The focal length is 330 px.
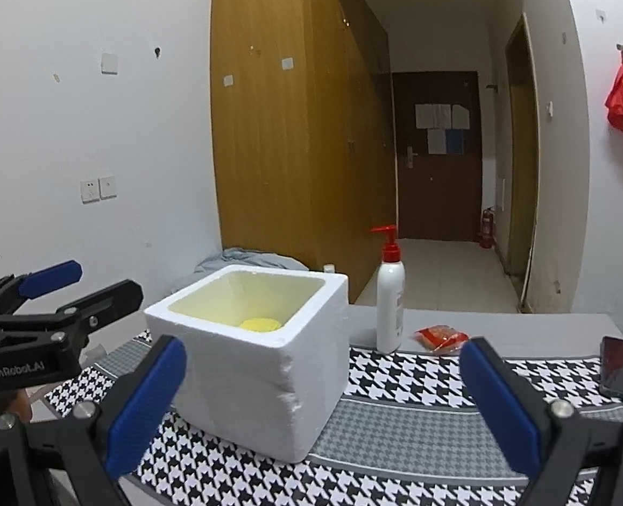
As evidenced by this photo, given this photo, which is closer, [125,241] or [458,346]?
[458,346]

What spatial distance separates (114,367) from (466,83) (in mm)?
4038

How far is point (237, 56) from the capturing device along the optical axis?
1.51 metres

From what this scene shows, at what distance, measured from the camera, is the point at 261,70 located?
148.3 centimetres

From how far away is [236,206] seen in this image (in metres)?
1.77

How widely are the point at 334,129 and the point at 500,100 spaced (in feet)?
6.94

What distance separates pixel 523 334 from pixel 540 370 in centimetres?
11.0

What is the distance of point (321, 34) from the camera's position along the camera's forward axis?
1529 mm

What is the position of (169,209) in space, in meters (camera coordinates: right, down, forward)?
(-0.685, -0.207, 1.480)

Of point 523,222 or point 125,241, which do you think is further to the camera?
point 523,222

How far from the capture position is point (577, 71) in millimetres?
892

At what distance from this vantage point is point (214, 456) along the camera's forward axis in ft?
1.03

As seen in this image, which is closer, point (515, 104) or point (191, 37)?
point (191, 37)

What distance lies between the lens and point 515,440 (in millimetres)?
66

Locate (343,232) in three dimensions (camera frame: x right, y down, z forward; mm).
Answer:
(202, -127, 2081)

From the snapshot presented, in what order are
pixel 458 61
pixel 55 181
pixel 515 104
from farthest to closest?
pixel 458 61
pixel 515 104
pixel 55 181

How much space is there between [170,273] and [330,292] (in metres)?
1.35

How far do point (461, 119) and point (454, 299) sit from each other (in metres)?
2.25

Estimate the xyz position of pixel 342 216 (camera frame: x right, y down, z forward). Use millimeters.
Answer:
(195, -225, 2036)

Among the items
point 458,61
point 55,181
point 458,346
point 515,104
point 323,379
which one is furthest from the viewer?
point 458,61

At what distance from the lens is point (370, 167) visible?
8.731 feet

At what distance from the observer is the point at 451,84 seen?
10.582ft

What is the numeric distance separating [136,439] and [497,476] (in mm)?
343
